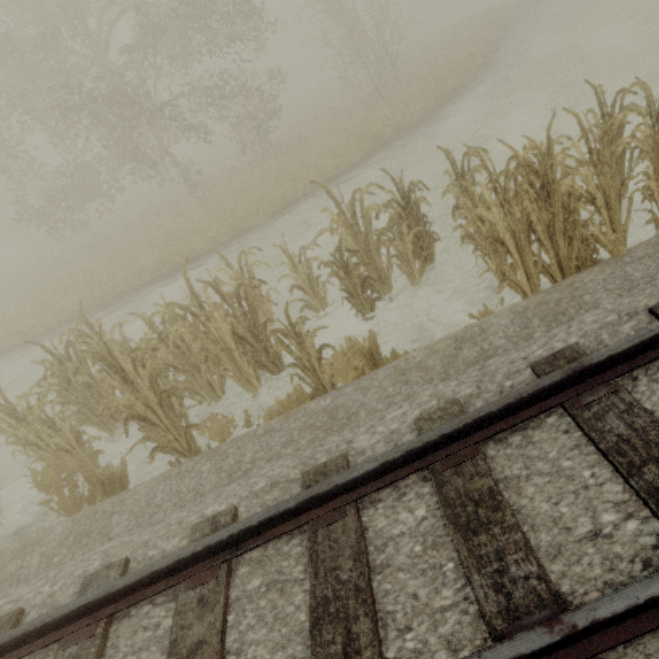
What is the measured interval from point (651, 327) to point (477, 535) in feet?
6.00

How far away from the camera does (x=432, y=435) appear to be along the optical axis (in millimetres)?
3403

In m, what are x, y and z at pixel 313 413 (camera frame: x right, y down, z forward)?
(-0.13, 0.85, 5.10)

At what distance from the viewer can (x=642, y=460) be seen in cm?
263

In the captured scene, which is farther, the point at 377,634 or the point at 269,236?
the point at 269,236

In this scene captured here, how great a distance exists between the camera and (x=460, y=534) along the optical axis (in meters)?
2.85

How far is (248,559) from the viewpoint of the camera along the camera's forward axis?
143 inches

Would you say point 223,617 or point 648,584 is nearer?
point 648,584

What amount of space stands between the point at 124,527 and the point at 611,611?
14.6ft

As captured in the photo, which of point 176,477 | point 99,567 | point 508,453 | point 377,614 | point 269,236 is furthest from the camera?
point 269,236

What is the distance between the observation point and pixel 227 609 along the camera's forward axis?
3.34 metres

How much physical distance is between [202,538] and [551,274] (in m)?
4.63

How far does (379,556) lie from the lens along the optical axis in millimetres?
3080

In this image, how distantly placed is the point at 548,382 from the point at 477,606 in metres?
1.51

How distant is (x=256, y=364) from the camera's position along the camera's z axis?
24.5ft

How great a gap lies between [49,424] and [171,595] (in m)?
4.45

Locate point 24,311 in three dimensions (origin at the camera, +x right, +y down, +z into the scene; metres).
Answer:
(-10.14, -0.45, 19.34)

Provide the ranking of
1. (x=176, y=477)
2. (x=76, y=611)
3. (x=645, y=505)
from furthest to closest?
(x=176, y=477), (x=76, y=611), (x=645, y=505)

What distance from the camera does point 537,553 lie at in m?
2.56

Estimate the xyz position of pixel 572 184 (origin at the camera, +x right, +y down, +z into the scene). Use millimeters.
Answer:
(2503, -1468, 5130)

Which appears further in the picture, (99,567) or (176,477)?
(176,477)
